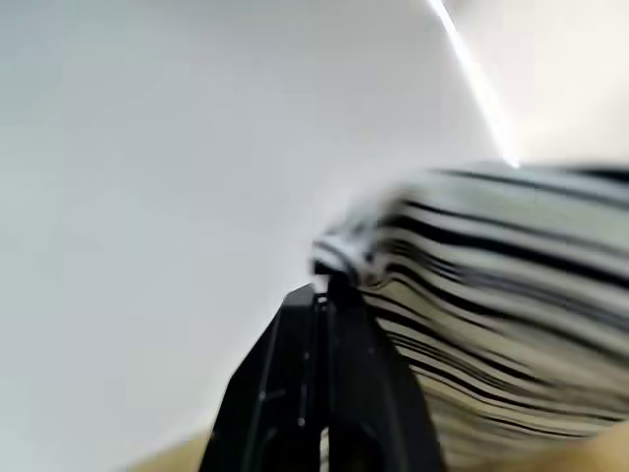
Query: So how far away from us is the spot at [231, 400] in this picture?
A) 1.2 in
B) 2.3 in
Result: B
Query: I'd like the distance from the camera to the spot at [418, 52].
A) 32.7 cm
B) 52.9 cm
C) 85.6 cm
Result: C
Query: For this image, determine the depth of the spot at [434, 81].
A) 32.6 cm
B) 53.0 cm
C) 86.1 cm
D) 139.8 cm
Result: C
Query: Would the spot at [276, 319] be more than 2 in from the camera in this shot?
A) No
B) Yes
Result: B
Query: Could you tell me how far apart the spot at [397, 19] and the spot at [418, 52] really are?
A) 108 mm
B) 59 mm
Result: A
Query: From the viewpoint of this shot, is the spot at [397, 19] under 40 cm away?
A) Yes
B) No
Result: B
